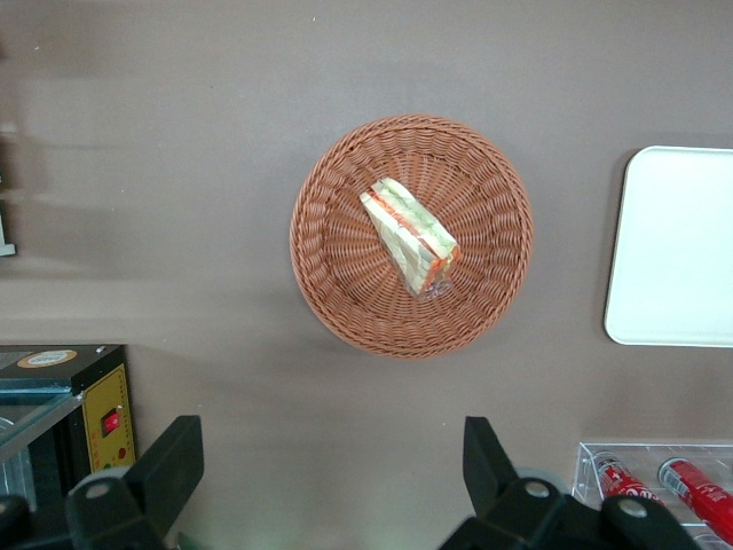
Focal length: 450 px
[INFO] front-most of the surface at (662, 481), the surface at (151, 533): The surface at (151, 533).
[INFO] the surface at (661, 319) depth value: 61 centimetres.
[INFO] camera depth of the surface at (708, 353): 62 centimetres.
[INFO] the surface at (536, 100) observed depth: 56 centimetres.
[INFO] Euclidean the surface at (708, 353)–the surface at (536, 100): 43 centimetres.
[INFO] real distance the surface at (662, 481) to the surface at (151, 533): 77 centimetres.
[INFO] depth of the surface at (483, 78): 55 centimetres.
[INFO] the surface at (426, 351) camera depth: 56 centimetres.
